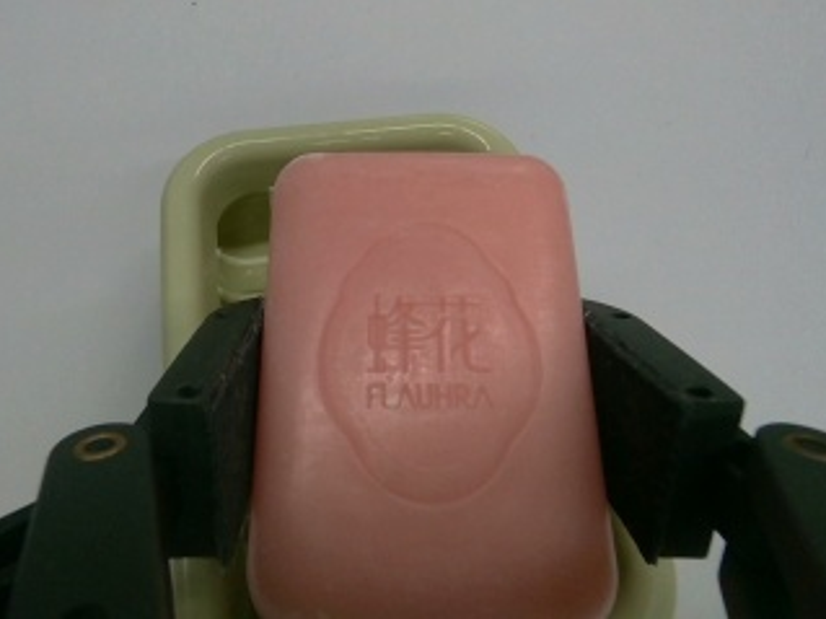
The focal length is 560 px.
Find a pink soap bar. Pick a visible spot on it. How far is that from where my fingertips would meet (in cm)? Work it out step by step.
Where the fingertips would meet: pixel (405, 345), depth ≈ 11.4 cm
Pink soap bar: pixel (431, 508), depth ≈ 7.4 cm
Ahead = object depth - fingertip depth = 7.4 - 11.4 = -4.0 cm
Right of the fingertips ≈ 0.0 cm
Down from the fingertips ≈ 1.9 cm
Total distance = √(ahead² + right² + down²) = √((-4.0)² + 0.0² + 1.9²) = 4.4 cm
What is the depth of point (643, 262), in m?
0.161
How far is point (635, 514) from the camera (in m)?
0.077
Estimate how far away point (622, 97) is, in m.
0.189
